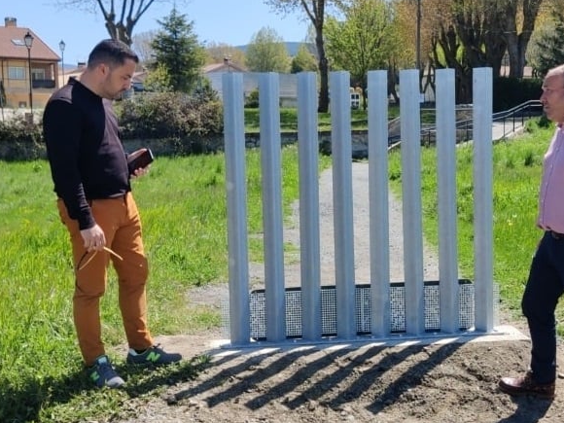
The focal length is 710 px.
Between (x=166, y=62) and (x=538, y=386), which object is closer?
(x=538, y=386)

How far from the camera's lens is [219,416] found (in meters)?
3.83

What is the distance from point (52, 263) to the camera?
720 cm

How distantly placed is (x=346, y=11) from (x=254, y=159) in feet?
72.6

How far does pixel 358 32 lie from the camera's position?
51588 mm

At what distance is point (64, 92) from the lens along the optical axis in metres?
3.92

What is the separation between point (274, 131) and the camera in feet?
15.5

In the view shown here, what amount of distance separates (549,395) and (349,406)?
116 cm

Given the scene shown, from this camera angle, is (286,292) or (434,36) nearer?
(286,292)

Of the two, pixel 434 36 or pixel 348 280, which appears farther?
pixel 434 36

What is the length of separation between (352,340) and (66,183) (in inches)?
86.9

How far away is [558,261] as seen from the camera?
364 cm

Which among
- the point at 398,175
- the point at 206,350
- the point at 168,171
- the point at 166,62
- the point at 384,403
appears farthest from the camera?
the point at 166,62

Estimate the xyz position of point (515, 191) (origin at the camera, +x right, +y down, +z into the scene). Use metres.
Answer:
(4.11, -0.36, 12.27)

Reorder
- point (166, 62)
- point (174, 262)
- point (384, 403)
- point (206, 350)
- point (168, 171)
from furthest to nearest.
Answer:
point (166, 62) > point (168, 171) > point (174, 262) > point (206, 350) > point (384, 403)

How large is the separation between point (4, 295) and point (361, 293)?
276cm

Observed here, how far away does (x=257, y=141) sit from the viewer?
24.1m

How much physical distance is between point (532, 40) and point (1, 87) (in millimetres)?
40868

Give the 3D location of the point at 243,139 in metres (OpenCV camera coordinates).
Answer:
(-0.25, -0.47, 4.66)

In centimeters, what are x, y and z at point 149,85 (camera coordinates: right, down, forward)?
(-656, -627, 3544)

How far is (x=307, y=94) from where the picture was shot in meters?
4.69

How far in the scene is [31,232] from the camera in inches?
352

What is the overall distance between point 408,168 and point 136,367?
2.20 metres
